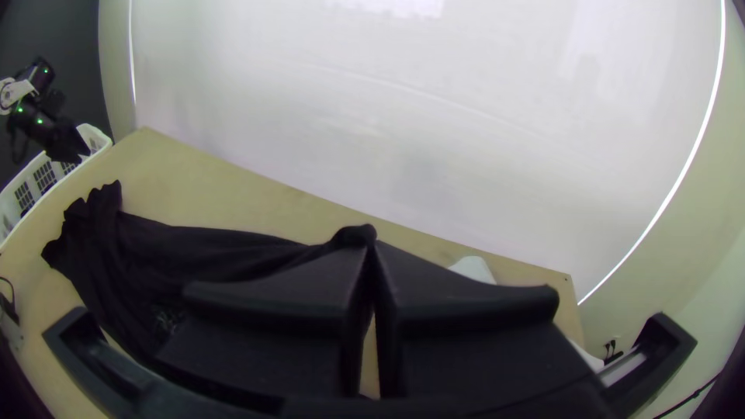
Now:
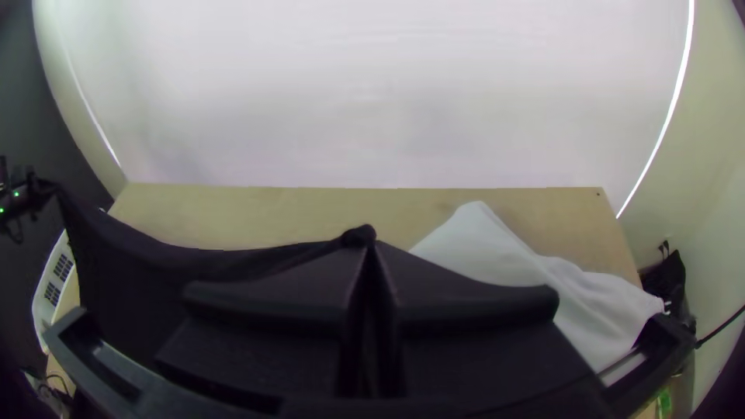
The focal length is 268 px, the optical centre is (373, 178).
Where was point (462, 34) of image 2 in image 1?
[504, 121]
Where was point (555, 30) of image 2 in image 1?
[575, 140]
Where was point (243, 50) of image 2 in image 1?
[317, 55]
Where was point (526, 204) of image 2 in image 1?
[507, 271]
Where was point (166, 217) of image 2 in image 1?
[180, 174]
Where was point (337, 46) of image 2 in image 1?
[402, 91]
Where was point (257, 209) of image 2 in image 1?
[279, 202]
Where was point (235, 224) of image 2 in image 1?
[255, 208]
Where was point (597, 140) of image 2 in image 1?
[577, 237]
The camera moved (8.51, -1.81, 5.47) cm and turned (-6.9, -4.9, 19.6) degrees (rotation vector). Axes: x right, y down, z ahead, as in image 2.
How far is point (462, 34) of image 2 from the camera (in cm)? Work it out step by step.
Match in image 1: (504, 121)
Lens distortion: too large to triangulate
Estimated depth ≈ 35.5 cm
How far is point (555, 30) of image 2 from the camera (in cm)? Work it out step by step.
Match in image 1: (575, 140)
Lens distortion: too large to triangulate
Estimated depth ≈ 30.9 cm
